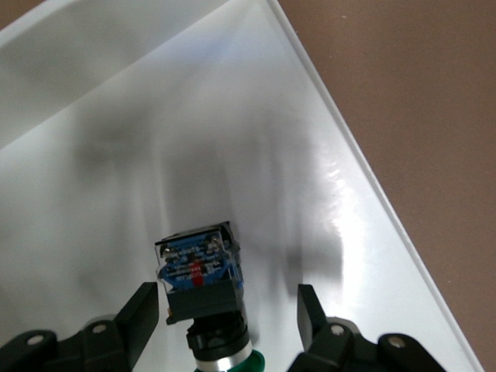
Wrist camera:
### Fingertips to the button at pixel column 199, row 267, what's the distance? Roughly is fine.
3 cm.

